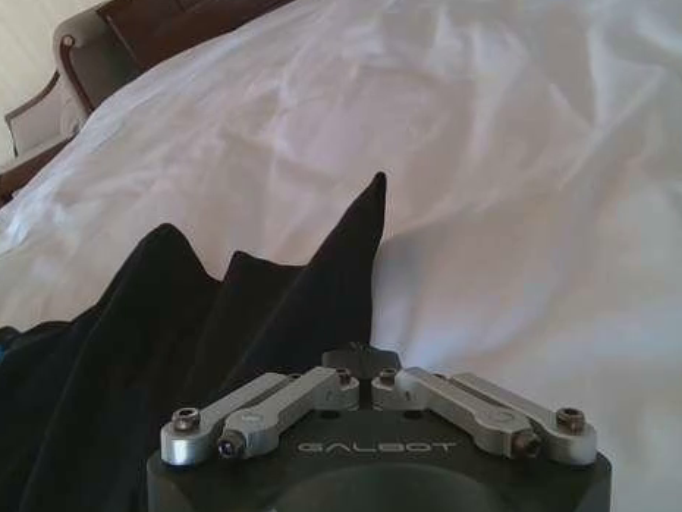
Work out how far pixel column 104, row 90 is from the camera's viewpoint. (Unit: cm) Its depth is about 298.1 centimeters.
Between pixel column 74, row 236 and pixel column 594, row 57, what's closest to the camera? Closer: pixel column 594, row 57
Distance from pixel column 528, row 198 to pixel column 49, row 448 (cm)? Around 28.6 centimeters, point to point.
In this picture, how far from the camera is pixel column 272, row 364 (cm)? Its depth is about 27.6 centimeters.
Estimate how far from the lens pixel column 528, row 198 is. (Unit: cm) The camera is 29.6 centimeters from pixel column 528, row 198.
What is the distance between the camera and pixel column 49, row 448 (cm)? Approximately 30.8 centimeters.
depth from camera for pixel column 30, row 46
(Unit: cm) Around 340.5 centimeters.
